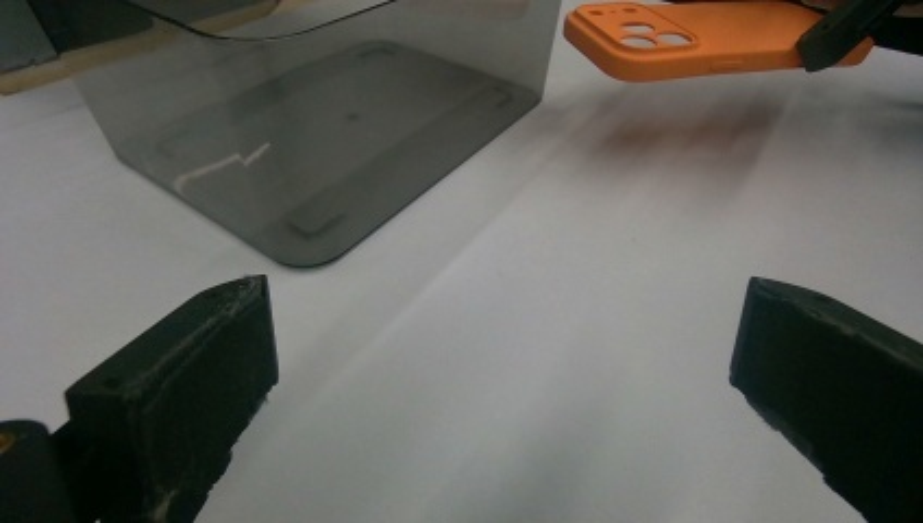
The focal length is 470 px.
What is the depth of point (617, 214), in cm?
25.0
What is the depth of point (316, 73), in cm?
15.4
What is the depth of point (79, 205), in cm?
23.0
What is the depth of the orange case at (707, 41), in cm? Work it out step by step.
Real span ≈ 11.2 cm
Edge pixels: (569, 41), (795, 41)
Span in pixels = 795 - 569 = 226 px
Distance = focal length · real span / span in pixels = 470 · 11.2 / 226 = 23.3 cm
